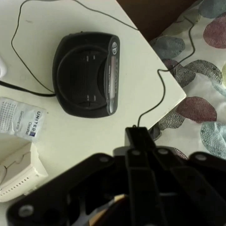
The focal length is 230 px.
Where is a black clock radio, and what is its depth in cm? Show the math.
Pixel: (85, 75)
Edges: (84, 117), (87, 32)
Size in the image = √((87 − 84)² + (117 − 32)²) = 85 px
True size ≈ 13.3 cm
Depth = focal length × true size / size in the image = 230 × 13.3 / 85 = 36.0 cm
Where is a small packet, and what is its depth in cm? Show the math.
Pixel: (19, 119)
Edges: (15, 136), (23, 103)
Size in the image = √((23 − 15)² + (136 − 103)²) = 34 px
True size ≈ 6.1 cm
Depth = focal length × true size / size in the image = 230 × 6.1 / 34 = 41.3 cm
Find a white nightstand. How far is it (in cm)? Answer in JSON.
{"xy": [69, 137], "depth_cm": 41.8}
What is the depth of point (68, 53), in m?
0.341
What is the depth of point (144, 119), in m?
0.430
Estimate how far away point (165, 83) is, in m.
0.417
